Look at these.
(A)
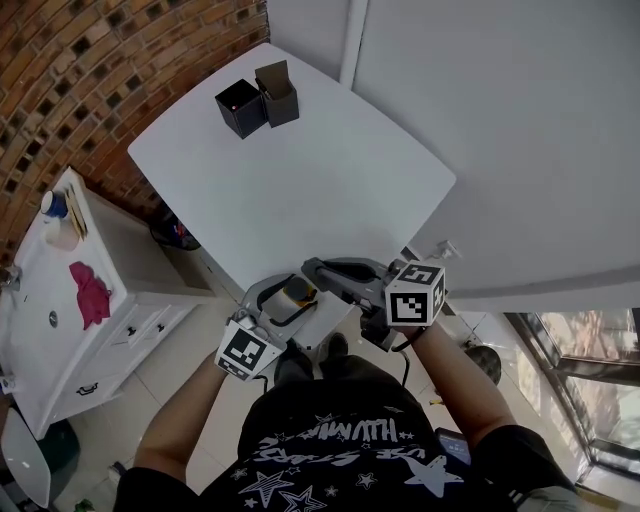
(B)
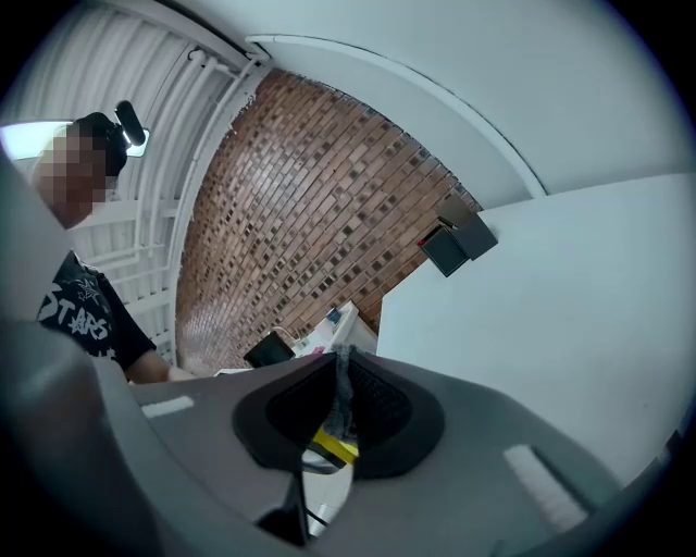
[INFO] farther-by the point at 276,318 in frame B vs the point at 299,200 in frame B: 273 millimetres
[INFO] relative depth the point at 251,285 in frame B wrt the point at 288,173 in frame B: 291 millimetres
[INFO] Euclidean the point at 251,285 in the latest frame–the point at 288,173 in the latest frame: 810 millimetres
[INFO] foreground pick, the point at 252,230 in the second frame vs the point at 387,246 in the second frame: the point at 387,246 in the second frame
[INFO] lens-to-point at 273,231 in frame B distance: 941 millimetres
